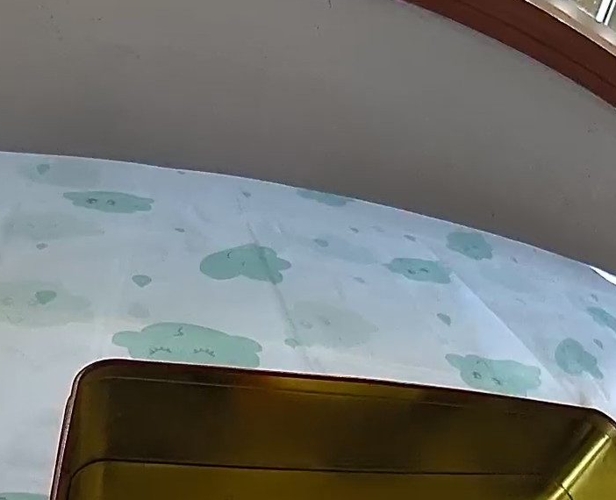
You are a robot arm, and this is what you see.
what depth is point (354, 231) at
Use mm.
Relative to the camera, point (354, 231) sits at a depth of 467 millimetres.
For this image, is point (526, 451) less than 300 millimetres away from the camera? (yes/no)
Yes
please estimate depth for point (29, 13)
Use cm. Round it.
Measured from the camera, point (29, 13) is 48 centimetres away.
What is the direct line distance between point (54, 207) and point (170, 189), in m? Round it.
The real-world distance between point (54, 207) and point (170, 189) is approximately 0.10 metres.
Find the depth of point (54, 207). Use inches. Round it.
The distance between the lens and point (54, 207) is 14 inches.
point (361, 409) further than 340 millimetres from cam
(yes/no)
No
